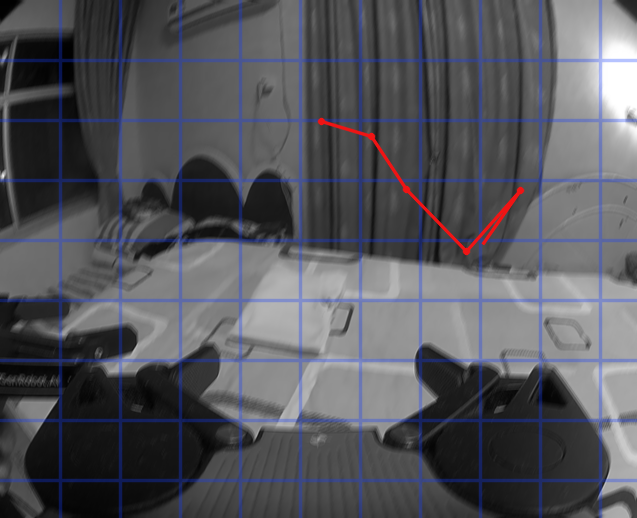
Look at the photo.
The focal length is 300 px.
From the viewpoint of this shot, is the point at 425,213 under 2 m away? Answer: yes
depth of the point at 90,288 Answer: 1.30 m
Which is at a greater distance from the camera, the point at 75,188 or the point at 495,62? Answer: the point at 75,188
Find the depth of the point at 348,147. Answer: 1.41 m
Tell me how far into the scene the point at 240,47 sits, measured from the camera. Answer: 1.38 m
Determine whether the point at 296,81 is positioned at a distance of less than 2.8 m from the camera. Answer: yes
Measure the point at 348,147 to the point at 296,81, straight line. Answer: 0.54 m
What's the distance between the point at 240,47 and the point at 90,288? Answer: 1.70 m
